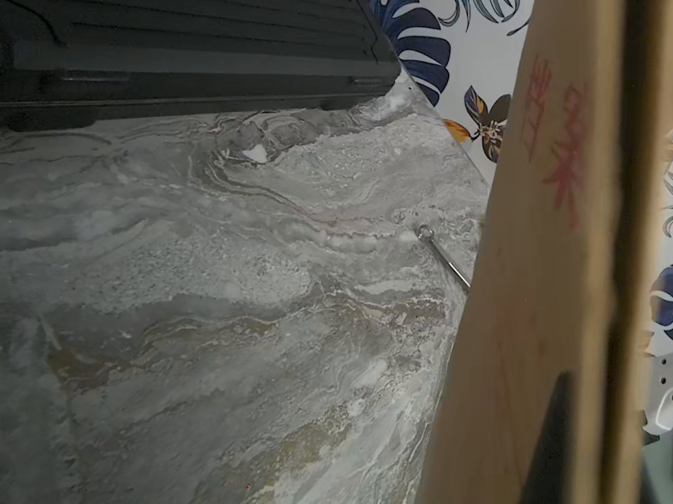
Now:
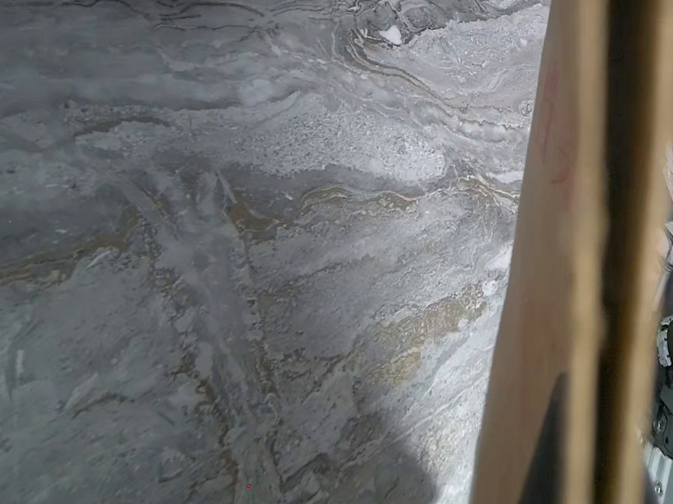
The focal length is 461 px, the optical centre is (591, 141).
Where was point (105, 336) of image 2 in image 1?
out of view
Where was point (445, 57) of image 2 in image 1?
[314, 171]
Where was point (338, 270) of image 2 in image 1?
[181, 410]
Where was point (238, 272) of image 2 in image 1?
[56, 429]
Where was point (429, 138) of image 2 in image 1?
[293, 256]
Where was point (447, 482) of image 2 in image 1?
out of view
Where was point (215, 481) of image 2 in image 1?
out of view
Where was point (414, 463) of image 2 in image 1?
out of view
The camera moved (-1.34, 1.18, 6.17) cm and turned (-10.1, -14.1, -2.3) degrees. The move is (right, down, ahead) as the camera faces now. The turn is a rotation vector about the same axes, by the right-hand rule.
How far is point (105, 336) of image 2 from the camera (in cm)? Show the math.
In image 1: out of view, so can't triangulate
Depth ≈ 22.8 cm
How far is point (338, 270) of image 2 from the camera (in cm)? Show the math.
In image 1: (181, 410)
Lens distortion: small, but non-square pixels can throw off triangulation
Depth ≈ 31.8 cm
